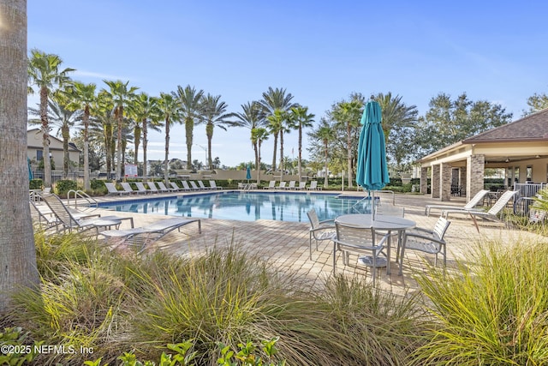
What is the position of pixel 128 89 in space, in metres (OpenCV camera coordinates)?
(-10.77, -6.93, 20.28)

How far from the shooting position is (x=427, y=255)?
16.3 feet

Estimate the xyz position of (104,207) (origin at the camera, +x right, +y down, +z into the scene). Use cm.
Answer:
(-844, 119, 1357)

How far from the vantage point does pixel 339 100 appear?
33250 mm

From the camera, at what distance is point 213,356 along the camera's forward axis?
5.08 feet

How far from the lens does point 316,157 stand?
34031 millimetres

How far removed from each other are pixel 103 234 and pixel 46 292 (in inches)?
124

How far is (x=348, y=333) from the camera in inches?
68.8

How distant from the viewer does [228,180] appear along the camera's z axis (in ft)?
92.9

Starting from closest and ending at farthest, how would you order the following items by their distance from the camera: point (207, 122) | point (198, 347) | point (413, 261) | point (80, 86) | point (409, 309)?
point (198, 347) < point (409, 309) < point (413, 261) < point (80, 86) < point (207, 122)

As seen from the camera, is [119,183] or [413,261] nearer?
[413,261]

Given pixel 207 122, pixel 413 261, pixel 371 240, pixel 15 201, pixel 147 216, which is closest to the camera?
pixel 15 201

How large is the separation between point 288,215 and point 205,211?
418cm

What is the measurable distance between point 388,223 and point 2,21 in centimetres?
501

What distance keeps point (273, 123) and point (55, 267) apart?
25596mm

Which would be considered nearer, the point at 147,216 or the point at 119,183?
the point at 147,216

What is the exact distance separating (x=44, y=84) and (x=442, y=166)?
78.3 feet

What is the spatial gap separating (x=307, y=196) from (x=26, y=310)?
18808mm

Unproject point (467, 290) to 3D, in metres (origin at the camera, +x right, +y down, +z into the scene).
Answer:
(1.22, 0.67, 1.72)

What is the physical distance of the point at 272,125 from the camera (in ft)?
92.0

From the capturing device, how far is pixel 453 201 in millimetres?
15406

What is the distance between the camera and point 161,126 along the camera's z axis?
102 ft
